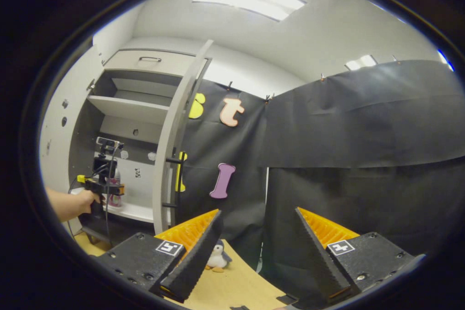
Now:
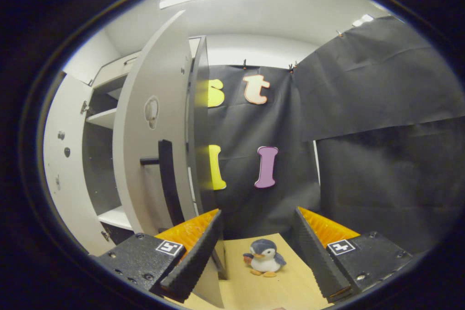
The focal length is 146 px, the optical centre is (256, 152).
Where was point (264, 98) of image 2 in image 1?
[235, 122]
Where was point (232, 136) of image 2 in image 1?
[199, 148]
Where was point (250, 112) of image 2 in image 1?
[220, 131]
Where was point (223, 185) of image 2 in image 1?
[183, 189]
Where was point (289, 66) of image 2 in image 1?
[266, 97]
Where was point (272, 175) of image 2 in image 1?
[226, 189]
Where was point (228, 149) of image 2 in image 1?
[193, 159]
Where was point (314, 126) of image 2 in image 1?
[270, 155]
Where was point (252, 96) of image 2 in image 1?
[226, 118]
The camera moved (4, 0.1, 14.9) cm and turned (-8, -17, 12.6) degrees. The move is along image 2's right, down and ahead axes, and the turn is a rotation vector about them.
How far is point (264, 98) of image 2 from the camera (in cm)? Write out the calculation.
Match in image 1: (235, 122)
Lens distortion: too large to triangulate
Depth by eye ≈ 96.2 cm
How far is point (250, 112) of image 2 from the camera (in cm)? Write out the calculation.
Match in image 1: (220, 131)
Lens distortion: too large to triangulate
Depth by eye ≈ 93.2 cm
